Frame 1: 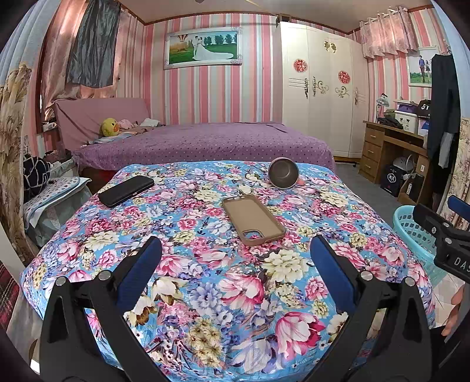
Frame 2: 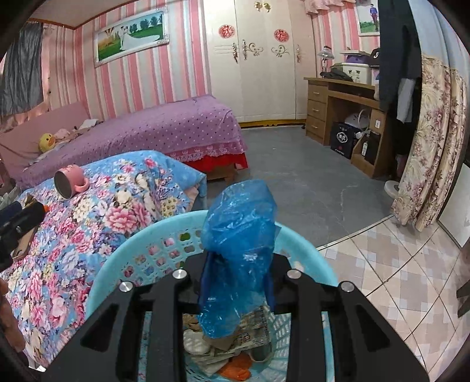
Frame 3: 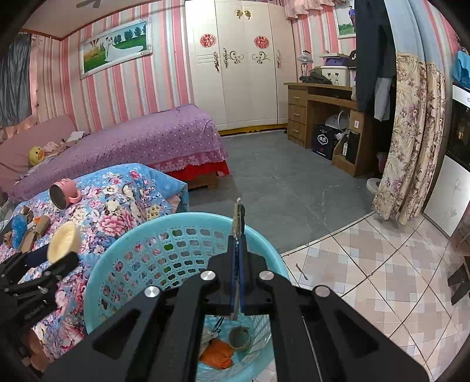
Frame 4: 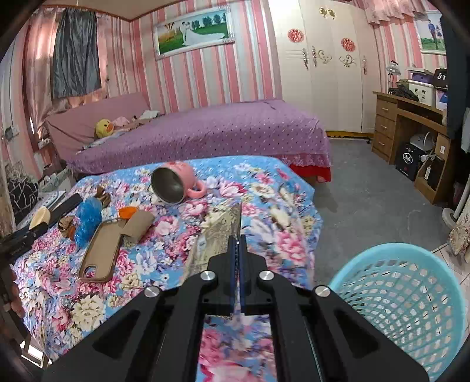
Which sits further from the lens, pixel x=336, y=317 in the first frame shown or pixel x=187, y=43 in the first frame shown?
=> pixel x=187, y=43 in the first frame shown
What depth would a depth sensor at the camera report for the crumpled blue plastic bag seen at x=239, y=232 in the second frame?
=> ~0.09 m
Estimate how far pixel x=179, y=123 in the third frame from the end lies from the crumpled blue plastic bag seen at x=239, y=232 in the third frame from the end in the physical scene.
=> ~0.98 m
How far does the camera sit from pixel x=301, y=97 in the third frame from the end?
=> ~2.28 m
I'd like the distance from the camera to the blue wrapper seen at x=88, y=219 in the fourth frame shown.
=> ~0.26 m
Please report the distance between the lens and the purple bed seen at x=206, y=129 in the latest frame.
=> ~1.00 m
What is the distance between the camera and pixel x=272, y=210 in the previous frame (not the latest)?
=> ~1.05 m
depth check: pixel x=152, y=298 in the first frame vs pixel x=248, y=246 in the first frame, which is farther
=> pixel x=248, y=246 in the first frame
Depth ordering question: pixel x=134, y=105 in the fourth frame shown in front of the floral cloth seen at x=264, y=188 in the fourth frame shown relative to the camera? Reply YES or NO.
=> NO
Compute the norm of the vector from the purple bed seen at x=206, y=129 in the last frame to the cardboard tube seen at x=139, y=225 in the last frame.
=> ~0.85 m
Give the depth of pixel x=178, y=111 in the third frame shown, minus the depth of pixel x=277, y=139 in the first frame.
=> 0.55 m
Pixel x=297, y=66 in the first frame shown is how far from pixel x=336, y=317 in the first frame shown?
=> ~2.75 m
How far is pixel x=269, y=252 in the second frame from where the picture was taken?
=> ~0.09 m
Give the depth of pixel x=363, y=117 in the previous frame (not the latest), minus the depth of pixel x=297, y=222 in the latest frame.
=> 0.73 m
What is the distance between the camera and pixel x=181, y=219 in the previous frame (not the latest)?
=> ~0.27 m
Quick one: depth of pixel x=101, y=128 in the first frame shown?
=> ~1.55 m
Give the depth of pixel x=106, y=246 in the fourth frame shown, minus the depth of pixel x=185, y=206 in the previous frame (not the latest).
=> -0.43 m
